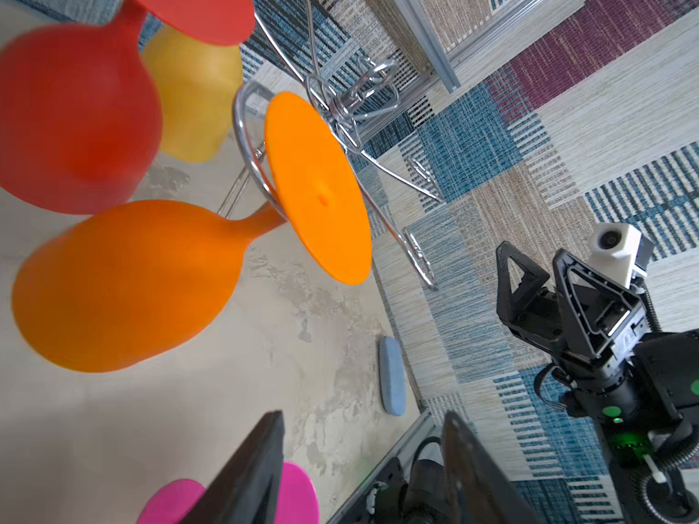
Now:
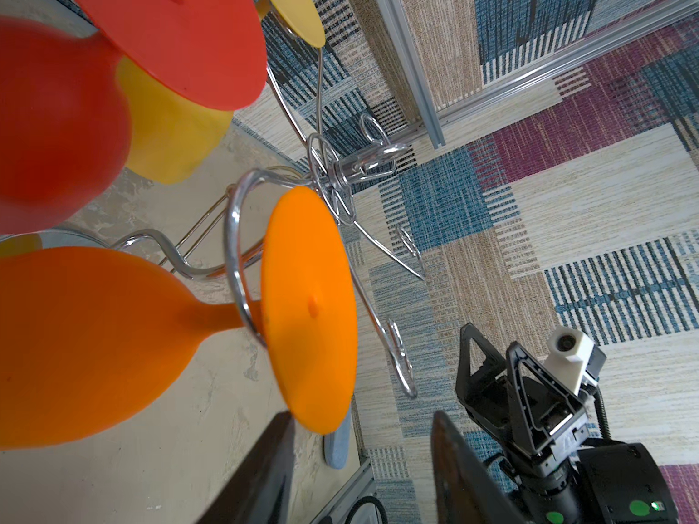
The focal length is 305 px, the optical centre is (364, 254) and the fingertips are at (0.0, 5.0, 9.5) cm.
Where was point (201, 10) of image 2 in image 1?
out of view
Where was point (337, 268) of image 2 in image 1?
[338, 168]
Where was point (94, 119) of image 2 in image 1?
[130, 93]
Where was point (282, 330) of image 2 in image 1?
[298, 210]
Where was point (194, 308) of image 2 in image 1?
[234, 225]
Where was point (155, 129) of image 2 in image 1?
[181, 113]
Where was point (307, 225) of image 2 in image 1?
[305, 126]
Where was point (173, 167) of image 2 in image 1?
[202, 146]
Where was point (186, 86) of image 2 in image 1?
[187, 25]
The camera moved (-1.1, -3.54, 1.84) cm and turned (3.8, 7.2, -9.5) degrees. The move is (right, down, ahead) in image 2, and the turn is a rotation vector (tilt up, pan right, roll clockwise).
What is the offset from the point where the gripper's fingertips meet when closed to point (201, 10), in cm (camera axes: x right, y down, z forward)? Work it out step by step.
Match in image 1: out of view, so can't triangulate
Depth by eye ≈ 10.6 cm
Right of the camera ≈ -5.7 cm
Down from the camera ≈ -8.0 cm
From the fingertips = (right, down, depth) - fingertips = (-5.7, -8.0, 10.6) - (0.0, 5.0, 9.5) = (-5.7, -13.0, 1.1) cm
Between the fingers? no
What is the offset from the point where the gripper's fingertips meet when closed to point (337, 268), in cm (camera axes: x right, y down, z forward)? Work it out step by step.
Match in image 1: (338, 168)
Lens distortion: small, but non-square pixels can throw off triangulation
Depth by eye ≈ 12.7 cm
Right of the camera = (x - centre x) × depth / focal length = (337 - 364) × 12.7 / 305 = -1.1 cm
Down from the camera = (y - centre y) × depth / focal length = (268 - 254) × 12.7 / 305 = 0.6 cm
From the fingertips = (right, down, depth) - fingertips = (-1.1, 0.6, 12.7) - (0.0, 5.0, 9.5) = (-1.1, -4.4, 3.2) cm
Between the fingers? no
